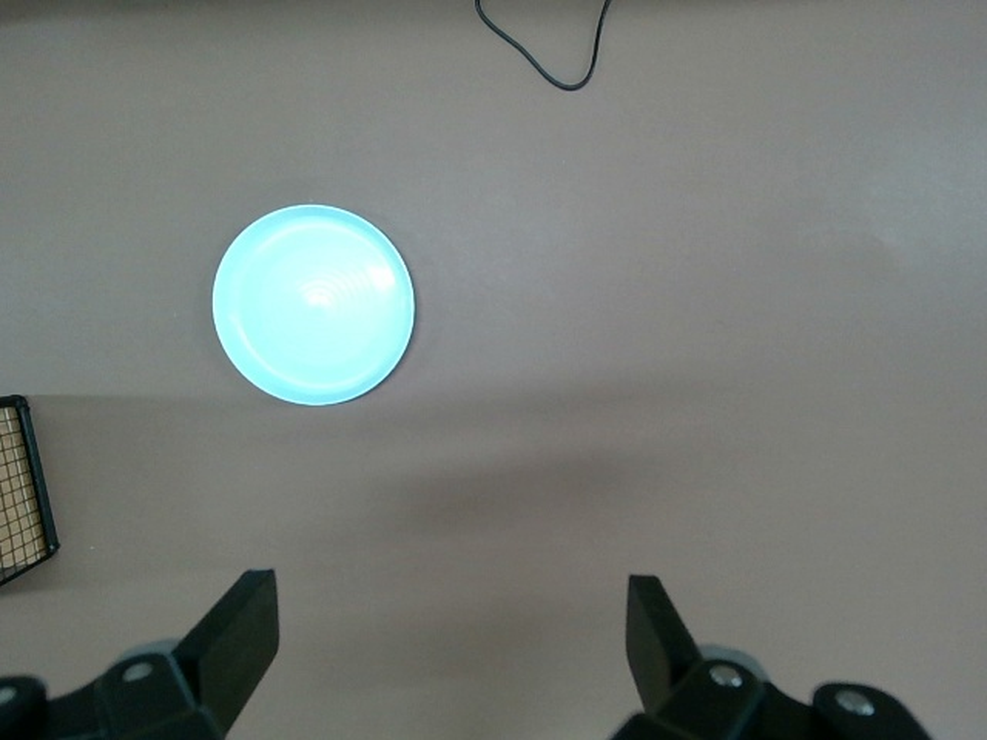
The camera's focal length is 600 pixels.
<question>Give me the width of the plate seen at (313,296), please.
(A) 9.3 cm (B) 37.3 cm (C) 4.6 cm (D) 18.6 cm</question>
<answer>D</answer>
